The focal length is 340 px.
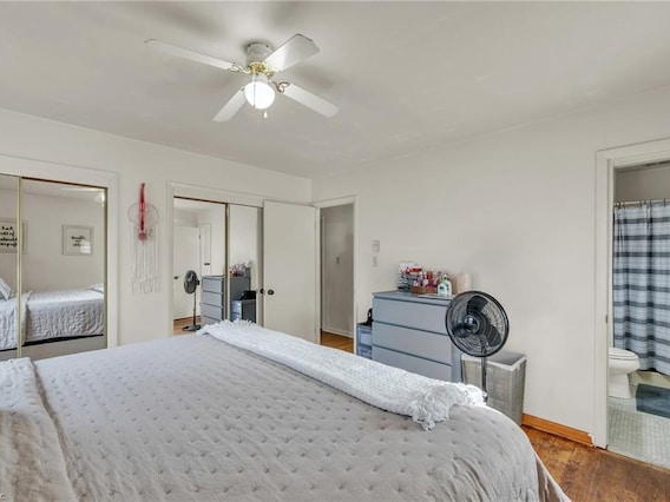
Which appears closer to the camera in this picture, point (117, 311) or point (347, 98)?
point (347, 98)

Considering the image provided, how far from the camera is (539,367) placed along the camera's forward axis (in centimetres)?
246

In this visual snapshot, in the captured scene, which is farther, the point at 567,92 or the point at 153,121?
the point at 153,121

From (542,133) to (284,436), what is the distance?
8.58 ft

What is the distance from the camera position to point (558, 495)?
3.91 ft

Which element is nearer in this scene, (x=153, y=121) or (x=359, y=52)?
(x=359, y=52)

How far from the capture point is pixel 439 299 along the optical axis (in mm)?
2534

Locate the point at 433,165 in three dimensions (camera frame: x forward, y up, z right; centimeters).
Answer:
(309, 79, 91)

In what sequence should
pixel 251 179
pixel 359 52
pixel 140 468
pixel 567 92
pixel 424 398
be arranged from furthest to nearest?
pixel 251 179 > pixel 567 92 > pixel 359 52 > pixel 424 398 > pixel 140 468

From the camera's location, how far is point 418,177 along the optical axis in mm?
3205

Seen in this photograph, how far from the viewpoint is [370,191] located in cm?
360

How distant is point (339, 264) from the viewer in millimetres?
5297

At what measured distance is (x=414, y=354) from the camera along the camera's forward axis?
265 cm

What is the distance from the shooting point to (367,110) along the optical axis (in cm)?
230

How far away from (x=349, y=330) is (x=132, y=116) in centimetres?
384

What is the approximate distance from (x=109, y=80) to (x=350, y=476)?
7.46 ft

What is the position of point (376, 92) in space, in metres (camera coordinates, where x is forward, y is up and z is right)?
(2.04, 0.97, 0.26)

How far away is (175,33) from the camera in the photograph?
1521mm

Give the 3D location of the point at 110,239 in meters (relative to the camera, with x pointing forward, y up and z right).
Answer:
(2.75, 0.09, -1.80)

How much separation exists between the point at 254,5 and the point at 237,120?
1236mm

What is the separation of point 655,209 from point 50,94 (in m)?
4.81

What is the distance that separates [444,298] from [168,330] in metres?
2.41

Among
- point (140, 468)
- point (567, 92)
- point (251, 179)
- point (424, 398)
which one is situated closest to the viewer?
point (140, 468)
